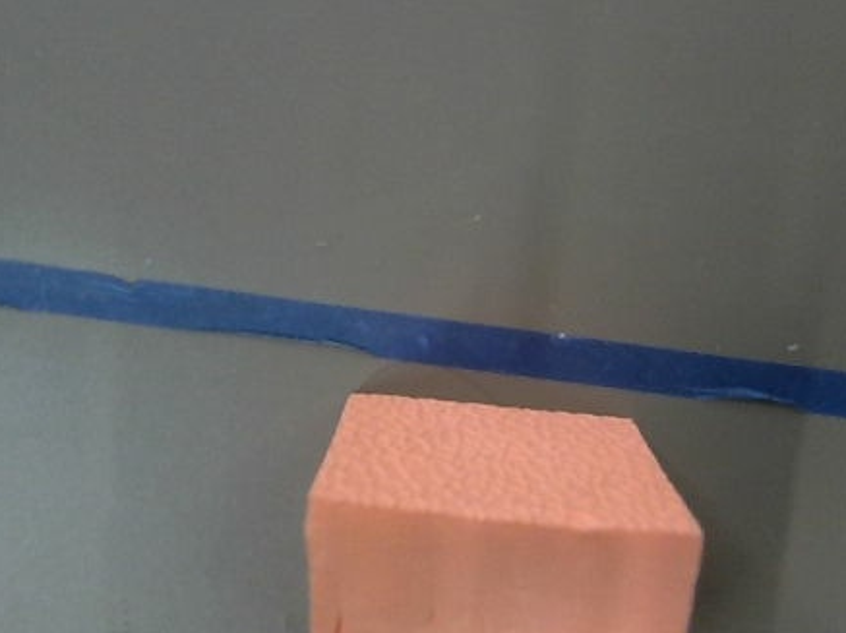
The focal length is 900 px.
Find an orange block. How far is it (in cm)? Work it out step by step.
Pixel: (500, 589)
Edge pixels: (309, 597), (692, 612)
Size in the image = sqrt((692 - 309)^2 + (612 - 597)^2) = 383 px
Real size: about 5.6 cm
Depth = focal length * real size / size in the image = 900 * 5.6 / 383 = 13.2 cm
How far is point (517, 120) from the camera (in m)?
0.176
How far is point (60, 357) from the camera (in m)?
0.186
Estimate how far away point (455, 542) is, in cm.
13.0
